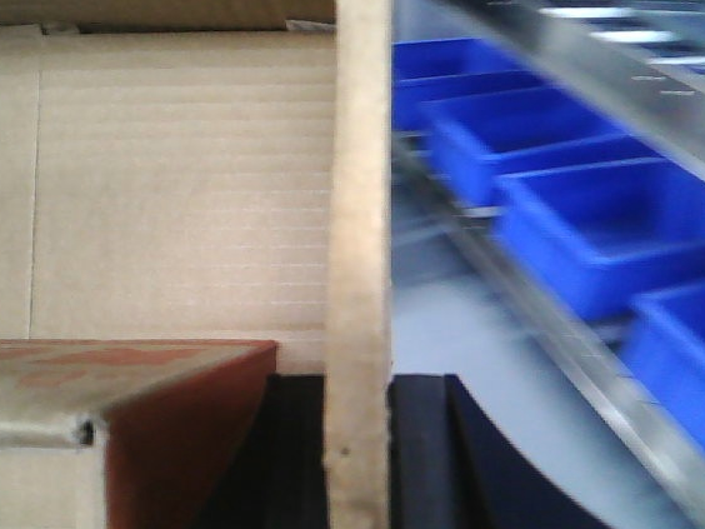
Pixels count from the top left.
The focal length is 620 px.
pixel [323, 322] or pixel [144, 492] farther away	pixel [323, 322]
farther from viewpoint pixel [175, 457] vs pixel [65, 259]	pixel [65, 259]
pixel [126, 236] distance to camera (centimeters)	26.0
pixel [39, 370] z distance from camera (centimeters)	15.9
pixel [435, 395] range from camera (centimeters)	10.1
real distance pixel [323, 322] to pixel [144, 492] (centimeters)	8.9
